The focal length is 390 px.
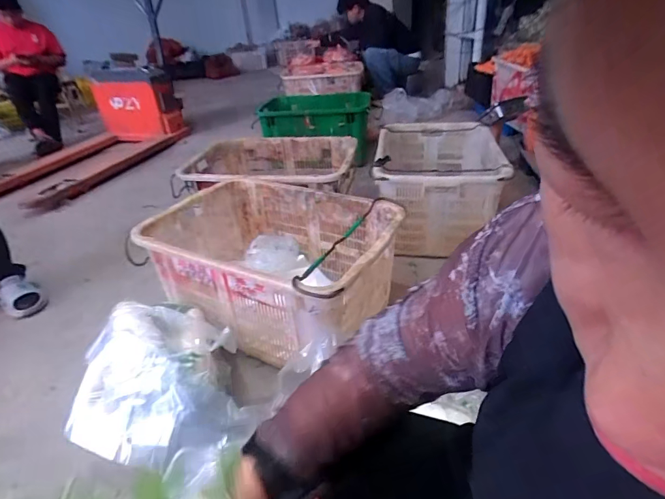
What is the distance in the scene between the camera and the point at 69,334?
1.239m

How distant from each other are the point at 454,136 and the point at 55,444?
1.731 meters

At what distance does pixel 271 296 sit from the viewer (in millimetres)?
919

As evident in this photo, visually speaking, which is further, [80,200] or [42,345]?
[80,200]

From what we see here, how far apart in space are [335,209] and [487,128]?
93.8 cm

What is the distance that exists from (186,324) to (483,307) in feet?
2.608

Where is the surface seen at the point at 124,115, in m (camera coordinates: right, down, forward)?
(-1.278, -0.824, 2.399)

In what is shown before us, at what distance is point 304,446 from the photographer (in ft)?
1.261

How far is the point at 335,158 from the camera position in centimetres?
171.8

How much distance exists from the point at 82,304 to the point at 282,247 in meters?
0.710

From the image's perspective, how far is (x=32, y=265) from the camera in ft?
4.885

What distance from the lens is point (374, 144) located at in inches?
93.08

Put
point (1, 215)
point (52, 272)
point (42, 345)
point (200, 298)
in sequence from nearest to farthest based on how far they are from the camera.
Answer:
1. point (200, 298)
2. point (42, 345)
3. point (52, 272)
4. point (1, 215)

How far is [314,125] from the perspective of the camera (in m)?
2.153

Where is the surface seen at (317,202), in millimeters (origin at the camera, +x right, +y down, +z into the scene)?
(-47, -145, 1214)

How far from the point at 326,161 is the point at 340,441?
1647mm

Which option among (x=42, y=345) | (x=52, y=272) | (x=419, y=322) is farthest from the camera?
(x=52, y=272)

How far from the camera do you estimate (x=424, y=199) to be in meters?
1.350

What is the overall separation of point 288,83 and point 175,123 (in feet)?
2.681

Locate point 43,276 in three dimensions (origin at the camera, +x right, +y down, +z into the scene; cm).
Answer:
(-107.2, 10.0, 144.9)

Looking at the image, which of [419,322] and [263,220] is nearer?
[419,322]

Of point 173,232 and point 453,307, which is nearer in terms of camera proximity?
point 453,307

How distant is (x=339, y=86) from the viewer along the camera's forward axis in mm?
2722
